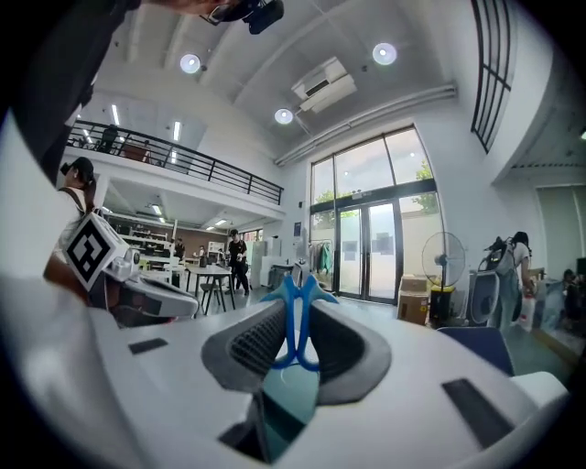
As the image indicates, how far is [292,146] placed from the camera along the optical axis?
17.189ft

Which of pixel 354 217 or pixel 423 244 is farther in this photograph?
pixel 354 217

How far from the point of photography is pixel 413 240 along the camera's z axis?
2534 mm

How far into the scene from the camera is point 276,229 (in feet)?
16.962

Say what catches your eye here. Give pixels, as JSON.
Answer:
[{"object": "green box", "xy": [288, 397]}, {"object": "blue scissors", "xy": [295, 307]}]

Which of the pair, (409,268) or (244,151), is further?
(244,151)

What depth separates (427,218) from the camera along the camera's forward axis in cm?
238.0

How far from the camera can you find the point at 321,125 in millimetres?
4165

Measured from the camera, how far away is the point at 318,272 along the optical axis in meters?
3.412

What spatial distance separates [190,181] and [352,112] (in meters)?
5.021

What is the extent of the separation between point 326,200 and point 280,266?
251.6cm

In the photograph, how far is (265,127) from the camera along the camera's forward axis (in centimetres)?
464.2

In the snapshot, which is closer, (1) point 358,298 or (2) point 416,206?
(2) point 416,206

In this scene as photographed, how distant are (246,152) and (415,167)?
17.174 feet

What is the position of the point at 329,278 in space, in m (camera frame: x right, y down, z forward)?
(0.868, 1.307, 3.807)

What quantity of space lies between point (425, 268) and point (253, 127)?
6.821 metres

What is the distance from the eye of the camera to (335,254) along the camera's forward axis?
375.8 centimetres

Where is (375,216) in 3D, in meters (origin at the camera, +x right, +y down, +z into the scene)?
(1.924, -0.417, 3.192)
